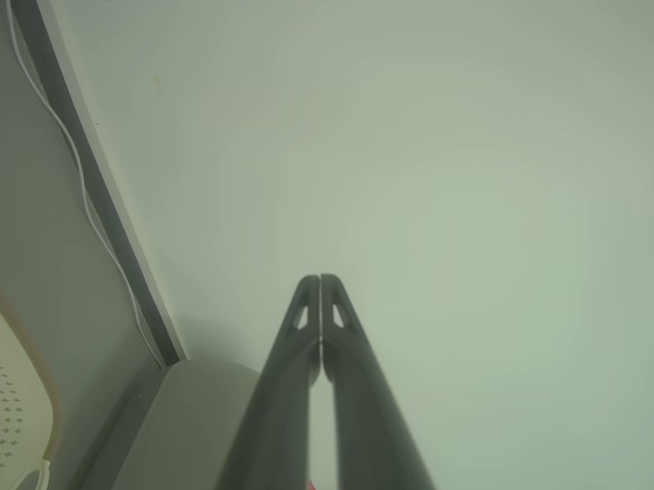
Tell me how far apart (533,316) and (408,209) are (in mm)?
424

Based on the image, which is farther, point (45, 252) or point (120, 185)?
point (120, 185)

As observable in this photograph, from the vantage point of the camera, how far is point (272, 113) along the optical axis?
0.592m

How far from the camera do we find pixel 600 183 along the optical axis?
617 mm

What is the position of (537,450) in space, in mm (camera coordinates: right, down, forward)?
(687, 668, 1020)

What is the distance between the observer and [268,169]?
64.2 centimetres

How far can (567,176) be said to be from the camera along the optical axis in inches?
24.18

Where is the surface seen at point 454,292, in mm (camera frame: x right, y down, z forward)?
(294, 108, 755)

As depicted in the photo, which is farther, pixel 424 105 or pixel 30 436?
pixel 424 105

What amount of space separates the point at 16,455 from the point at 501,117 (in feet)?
2.775

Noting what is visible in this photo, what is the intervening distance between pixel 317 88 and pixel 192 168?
283 mm

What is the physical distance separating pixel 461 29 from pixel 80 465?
3.320ft

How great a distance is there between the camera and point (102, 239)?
70.4 cm

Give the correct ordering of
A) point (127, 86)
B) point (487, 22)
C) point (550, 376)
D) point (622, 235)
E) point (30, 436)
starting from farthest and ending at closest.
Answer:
1. point (550, 376)
2. point (622, 235)
3. point (127, 86)
4. point (487, 22)
5. point (30, 436)

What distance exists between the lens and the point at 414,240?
69.7 cm

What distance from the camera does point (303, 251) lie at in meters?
0.723

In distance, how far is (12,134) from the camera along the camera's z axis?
0.511m

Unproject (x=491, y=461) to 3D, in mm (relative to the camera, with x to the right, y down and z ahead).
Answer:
(557, 731, 1066)

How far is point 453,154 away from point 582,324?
0.553 meters

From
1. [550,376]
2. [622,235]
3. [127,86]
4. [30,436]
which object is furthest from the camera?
[550,376]

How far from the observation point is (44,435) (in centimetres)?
37.5

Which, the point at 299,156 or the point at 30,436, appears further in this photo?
the point at 299,156

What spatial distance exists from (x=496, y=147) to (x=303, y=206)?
1.220ft
